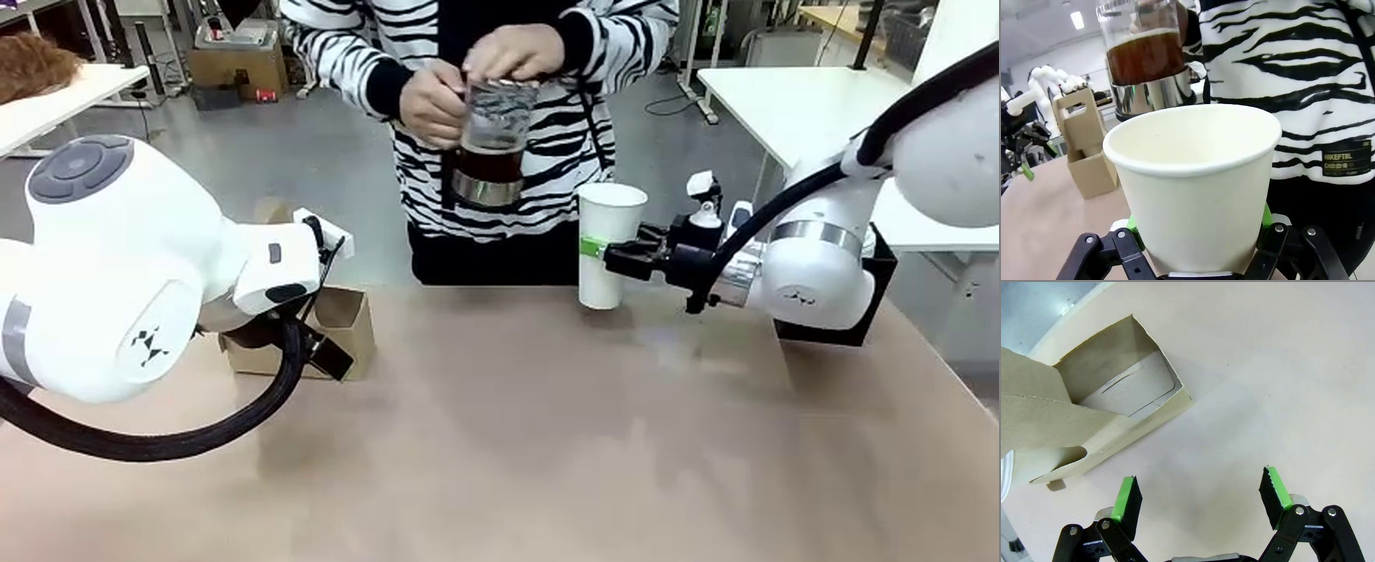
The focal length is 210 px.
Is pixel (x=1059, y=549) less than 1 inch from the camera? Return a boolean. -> false
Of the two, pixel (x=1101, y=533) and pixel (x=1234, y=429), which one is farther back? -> pixel (x=1234, y=429)
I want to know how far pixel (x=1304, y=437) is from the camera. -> 9.0 inches
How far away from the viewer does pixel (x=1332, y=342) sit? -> 9.1 inches
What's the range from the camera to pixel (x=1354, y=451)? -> 8.5 inches
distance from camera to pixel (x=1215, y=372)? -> 9.8 inches
